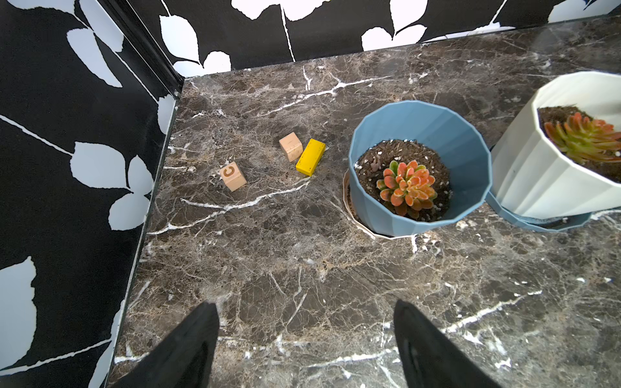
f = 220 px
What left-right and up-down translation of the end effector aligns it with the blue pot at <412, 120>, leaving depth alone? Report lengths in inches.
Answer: 5.2 in right and 1.5 in up
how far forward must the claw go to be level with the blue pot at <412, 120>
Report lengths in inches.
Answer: 8.3 in
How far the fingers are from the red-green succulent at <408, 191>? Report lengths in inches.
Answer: 7.5 in
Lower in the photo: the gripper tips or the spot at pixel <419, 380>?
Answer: the spot at pixel <419, 380>
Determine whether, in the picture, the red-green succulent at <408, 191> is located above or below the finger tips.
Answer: above
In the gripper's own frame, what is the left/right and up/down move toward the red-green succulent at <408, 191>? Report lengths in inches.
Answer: 4.5 in right and 0.9 in down
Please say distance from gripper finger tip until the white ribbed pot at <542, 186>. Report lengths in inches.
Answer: 11.7 in
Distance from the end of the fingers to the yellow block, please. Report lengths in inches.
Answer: 11.9 in
